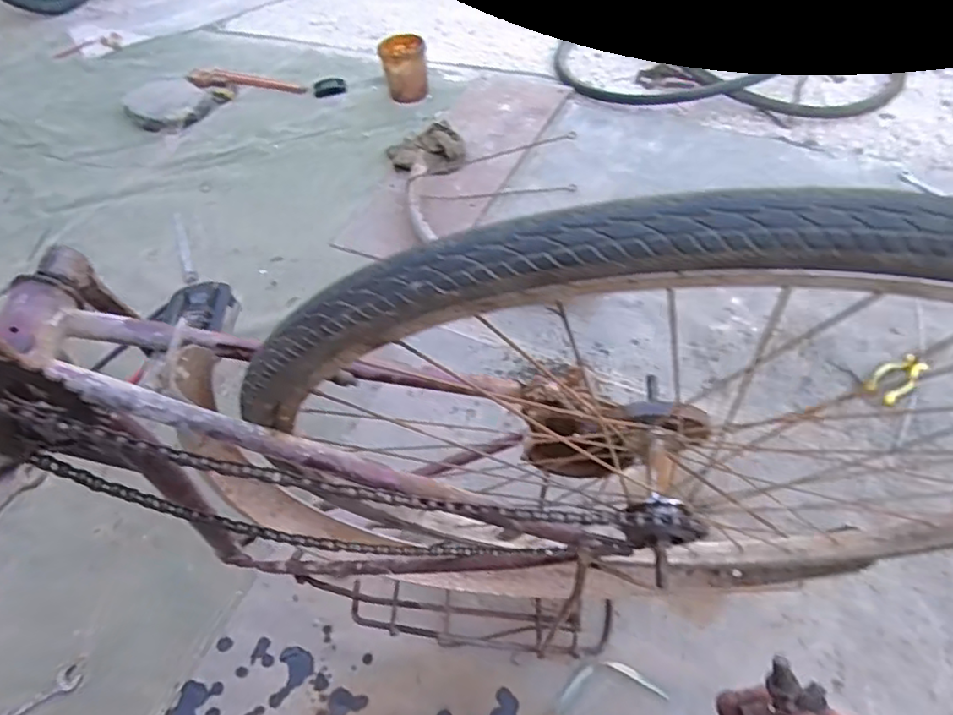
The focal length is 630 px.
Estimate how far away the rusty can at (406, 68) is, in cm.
154.7
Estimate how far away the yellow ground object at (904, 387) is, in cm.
102.5
